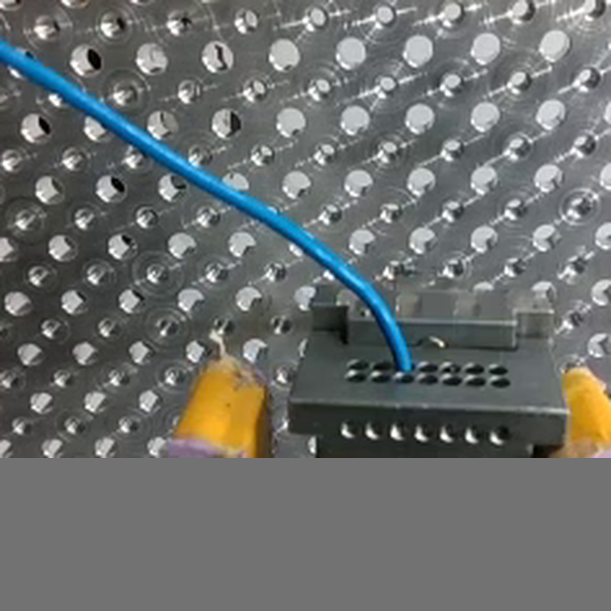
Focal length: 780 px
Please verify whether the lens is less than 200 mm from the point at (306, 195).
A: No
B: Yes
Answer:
A: No
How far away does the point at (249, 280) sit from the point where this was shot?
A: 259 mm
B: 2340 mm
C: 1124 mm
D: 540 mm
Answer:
A: 259 mm
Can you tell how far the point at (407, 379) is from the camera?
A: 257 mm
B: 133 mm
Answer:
B: 133 mm
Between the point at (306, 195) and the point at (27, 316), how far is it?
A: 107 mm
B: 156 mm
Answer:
A: 107 mm
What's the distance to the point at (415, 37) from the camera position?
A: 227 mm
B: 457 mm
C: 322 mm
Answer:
A: 227 mm
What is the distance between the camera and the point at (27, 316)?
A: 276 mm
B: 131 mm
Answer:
A: 276 mm
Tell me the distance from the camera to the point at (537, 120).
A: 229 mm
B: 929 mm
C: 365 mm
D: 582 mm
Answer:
A: 229 mm
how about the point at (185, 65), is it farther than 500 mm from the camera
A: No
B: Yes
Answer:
A: No
